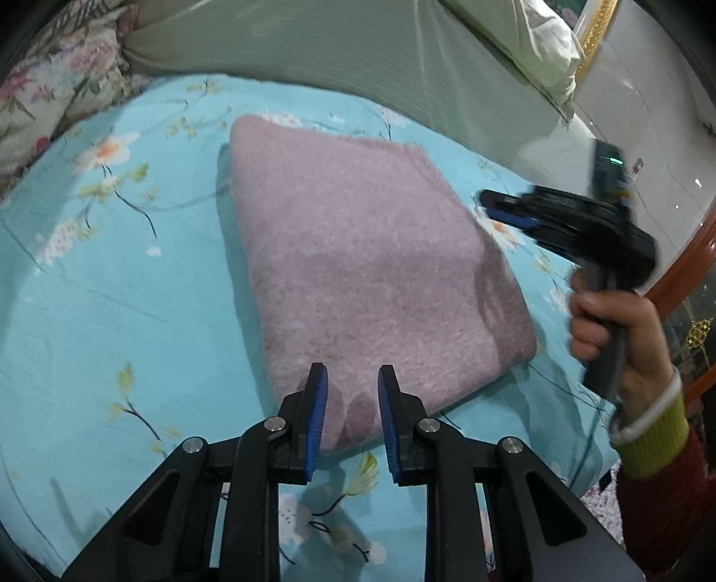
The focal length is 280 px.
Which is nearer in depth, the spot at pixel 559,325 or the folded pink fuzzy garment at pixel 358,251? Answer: The folded pink fuzzy garment at pixel 358,251
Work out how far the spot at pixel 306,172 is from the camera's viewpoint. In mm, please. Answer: 194 millimetres
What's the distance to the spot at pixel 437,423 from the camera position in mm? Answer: 76 millimetres
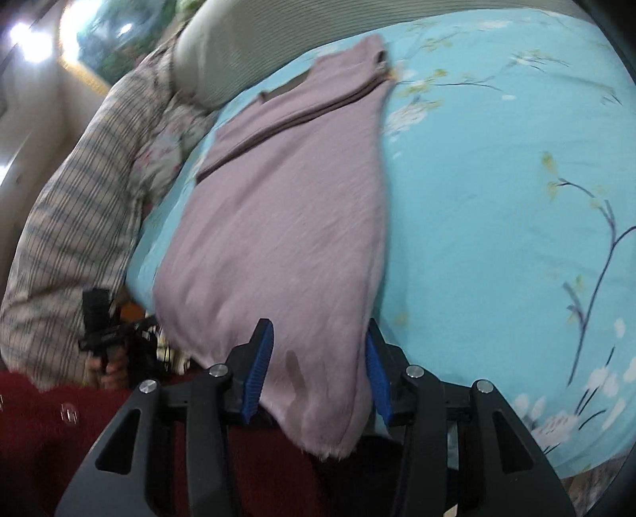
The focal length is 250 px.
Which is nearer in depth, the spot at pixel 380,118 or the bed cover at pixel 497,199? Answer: The bed cover at pixel 497,199
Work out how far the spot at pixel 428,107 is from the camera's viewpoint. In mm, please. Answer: 175 millimetres
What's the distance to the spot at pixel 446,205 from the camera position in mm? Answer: 134 millimetres
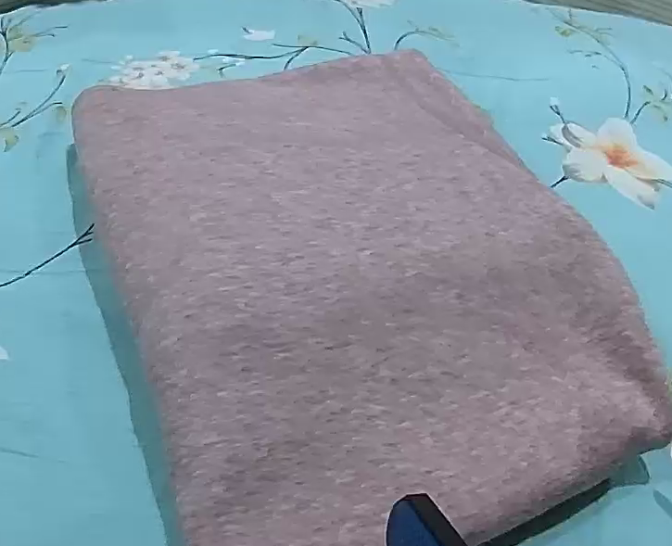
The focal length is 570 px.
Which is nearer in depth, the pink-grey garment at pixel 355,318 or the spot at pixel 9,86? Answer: The pink-grey garment at pixel 355,318
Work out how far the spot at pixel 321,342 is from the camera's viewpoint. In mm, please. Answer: 210 millimetres
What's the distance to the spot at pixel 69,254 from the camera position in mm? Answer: 287 millimetres
